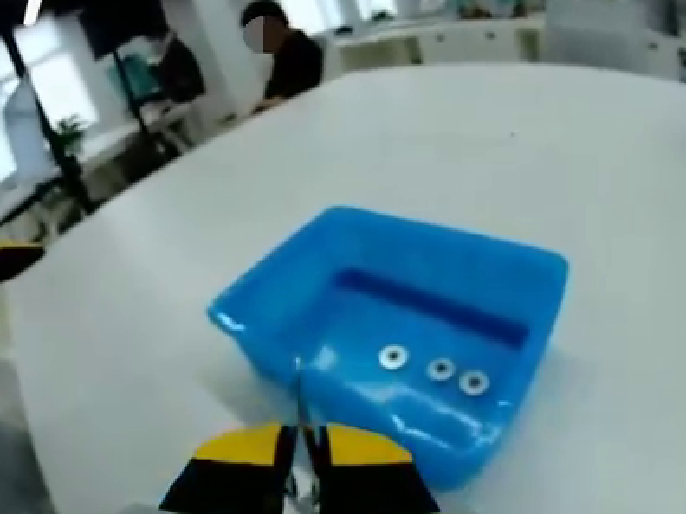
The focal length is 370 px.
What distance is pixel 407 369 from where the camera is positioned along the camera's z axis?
0.200 meters

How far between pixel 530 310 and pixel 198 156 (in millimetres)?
726

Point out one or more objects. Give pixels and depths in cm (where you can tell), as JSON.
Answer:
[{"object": "tweezers", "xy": [300, 405]}, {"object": "container", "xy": [504, 279], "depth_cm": 19.2}]

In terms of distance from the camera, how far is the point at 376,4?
4.905 m

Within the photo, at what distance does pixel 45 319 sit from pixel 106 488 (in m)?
0.292

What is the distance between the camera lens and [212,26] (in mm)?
3205

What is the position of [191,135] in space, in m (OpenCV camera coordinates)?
(-1.011, -0.823, 2.237)

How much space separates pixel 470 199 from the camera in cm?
33.3

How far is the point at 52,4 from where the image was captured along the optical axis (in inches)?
90.22

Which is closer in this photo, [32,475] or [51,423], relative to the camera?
[32,475]

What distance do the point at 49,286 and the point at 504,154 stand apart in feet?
2.099

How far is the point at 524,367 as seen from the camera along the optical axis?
0.129 meters

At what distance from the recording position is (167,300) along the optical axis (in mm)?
315

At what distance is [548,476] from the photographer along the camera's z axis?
130mm

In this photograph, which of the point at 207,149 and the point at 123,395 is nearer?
the point at 123,395

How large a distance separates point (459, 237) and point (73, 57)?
4396 millimetres

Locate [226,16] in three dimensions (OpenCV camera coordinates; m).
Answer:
(-1.125, -2.460, 3.020)

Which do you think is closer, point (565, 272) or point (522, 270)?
point (565, 272)
